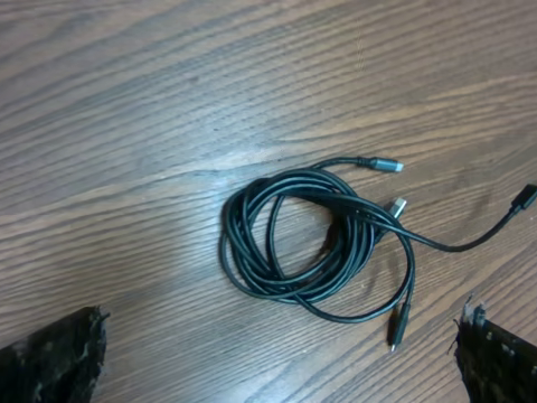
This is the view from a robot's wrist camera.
Q1. Suppose you drive the end effector forward by 90 mm. Would you still come up short of the small plug at [533, 189]?
A: Yes
B: No
A1. A

Q2. For the small plug at [533, 189], what's the left/right correction for the gripper?
A: left: 202 mm
B: right: 202 mm
A2. B

